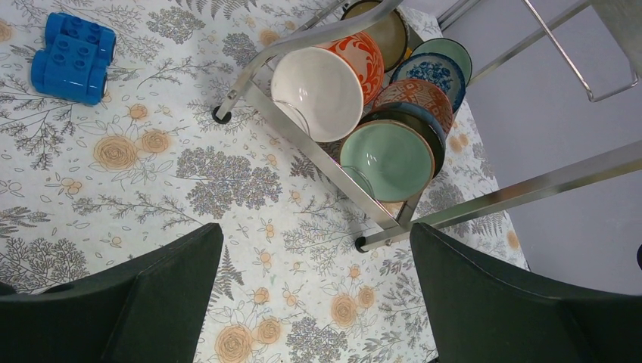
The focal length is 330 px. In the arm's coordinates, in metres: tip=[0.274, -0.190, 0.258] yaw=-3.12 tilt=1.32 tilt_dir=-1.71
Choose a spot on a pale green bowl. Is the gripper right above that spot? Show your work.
Pale green bowl: pixel (386, 150)
Going straight down, the gripper lands at: (196, 279)
Gap right in the picture: about 0.192 m
Gap up in the picture: about 0.163 m
Picture right, in the arm's axes = (cos(yaw), sin(yaw)) = (cos(-3.12), sin(-3.12)) = (-1.000, -0.022)
Picture up, in the arm's axes = (-sin(yaw), cos(yaw)) = (0.022, -1.000)
Move = gap right * picture right + gap up * picture up = 0.192 * (-1.000, -0.022) + 0.163 * (0.022, -1.000) = (-0.188, -0.167) m
New position = tip + move = (0.274, -0.190) + (-0.188, -0.167) = (0.086, -0.357) m
Length of the move = sqrt((-0.188)^2 + (-0.167)^2) = 0.251 m
Lined up (within 0.02 m)? 0.251 >= 0.02, so no
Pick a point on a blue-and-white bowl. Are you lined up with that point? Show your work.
Blue-and-white bowl: pixel (431, 67)
Going straight down, the gripper lands at: (196, 279)
Gap right in the picture: about 0.273 m
Gap up in the picture: about 0.318 m
Picture right, in the arm's axes = (cos(yaw), sin(yaw)) = (cos(-3.12), sin(-3.12)) = (-1.000, -0.022)
Picture up, in the arm's axes = (-sin(yaw), cos(yaw)) = (0.022, -1.000)
Move = gap right * picture right + gap up * picture up = 0.273 * (-1.000, -0.022) + 0.318 * (0.022, -1.000) = (-0.266, -0.324) m
New position = tip + move = (0.274, -0.190) + (-0.266, -0.324) = (0.008, -0.514) m
Length of the move = sqrt((-0.266)^2 + (-0.324)^2) = 0.419 m
Lined up (within 0.02 m)? 0.419 >= 0.02, so no
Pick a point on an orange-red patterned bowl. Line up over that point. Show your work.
Orange-red patterned bowl: pixel (416, 91)
Going straight down, the gripper lands at: (196, 279)
Gap right in the picture: about 0.214 m
Gap up in the picture: about 0.240 m
Picture right, in the arm's axes = (cos(yaw), sin(yaw)) = (cos(-3.12), sin(-3.12)) = (-1.000, -0.022)
Picture up, in the arm's axes = (-sin(yaw), cos(yaw)) = (0.022, -1.000)
Move = gap right * picture right + gap up * picture up = 0.214 * (-1.000, -0.022) + 0.240 * (0.022, -1.000) = (-0.209, -0.245) m
New position = tip + move = (0.274, -0.190) + (-0.209, -0.245) = (0.065, -0.435) m
Length of the move = sqrt((-0.209)^2 + (-0.245)^2) = 0.322 m
Lined up before moving (within 0.02 m)? 0.322 >= 0.02, so no
